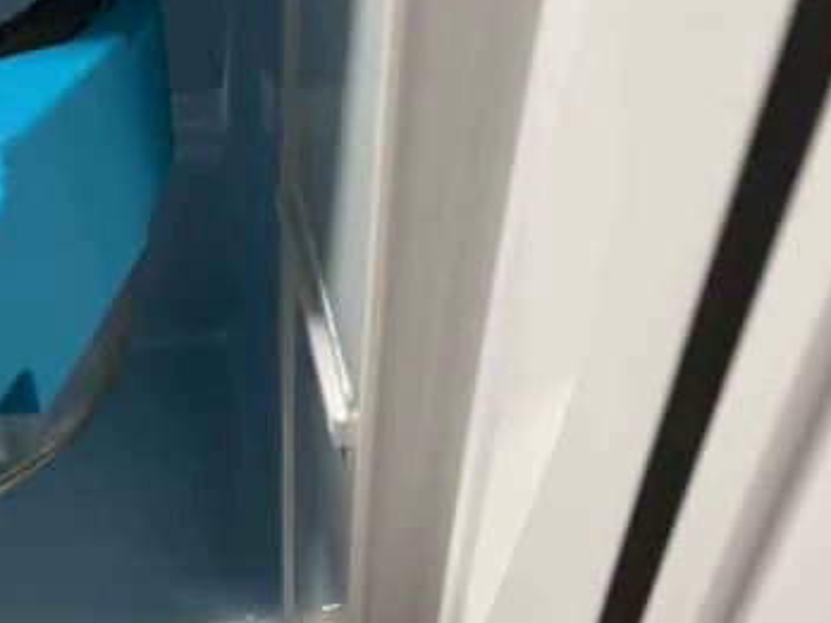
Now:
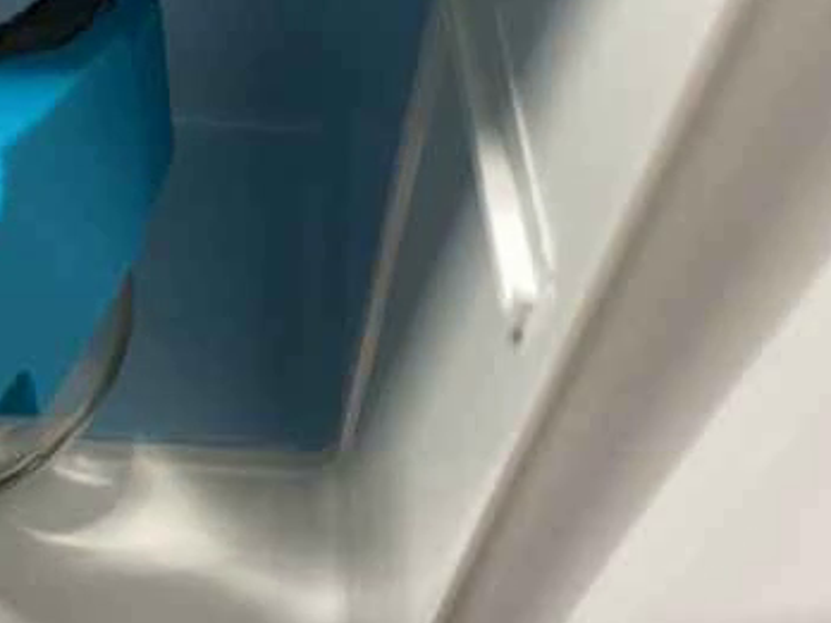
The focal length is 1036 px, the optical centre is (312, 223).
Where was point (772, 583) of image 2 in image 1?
[518, 583]
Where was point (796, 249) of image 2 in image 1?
[470, 352]
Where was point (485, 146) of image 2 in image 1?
[310, 316]
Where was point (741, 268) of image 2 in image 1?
[448, 370]
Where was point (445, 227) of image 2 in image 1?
[307, 388]
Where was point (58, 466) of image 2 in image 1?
out of view
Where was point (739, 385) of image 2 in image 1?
[470, 449]
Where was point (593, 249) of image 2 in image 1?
[363, 375]
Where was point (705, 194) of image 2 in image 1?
[413, 327]
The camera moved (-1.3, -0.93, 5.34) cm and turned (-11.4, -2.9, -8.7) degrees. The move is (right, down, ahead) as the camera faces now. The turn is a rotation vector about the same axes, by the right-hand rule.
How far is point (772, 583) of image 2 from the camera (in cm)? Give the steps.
In image 1: (518, 583)
Lens distortion: small
With the camera's turn undone = (518, 583) rotated by (11.4, 2.9, 8.7) degrees = (522, 397)
Shift in x = 522 - 772 = -250 px
Pixels from centre = 522 - 312 = 210 px
Depth = (focal length × move right - pixels from centre × move ahead) / shift = (1036 × (-1.3) - 210 × 5.34) / (-250) = (-1346.8 - 1121.4) / (-250) = -2468.2 / (-250) = 9.9 cm
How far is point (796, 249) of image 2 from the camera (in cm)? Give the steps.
In image 1: (470, 352)
Lens distortion: small
With the camera's turn undone = (470, 352) rotated by (11.4, 2.9, 8.7) degrees = (517, 172)
Shift in x = 517 - 796 = -279 px
Pixels from centre = 517 - 312 = 205 px
Depth = (focal length × move right - pixels from centre × move ahead) / shift = (1036 × (-1.3) - 205 × 5.34) / (-279) = (-1346.8 - 1094.7) / (-279) = -2441.5 / (-279) = 8.8 cm
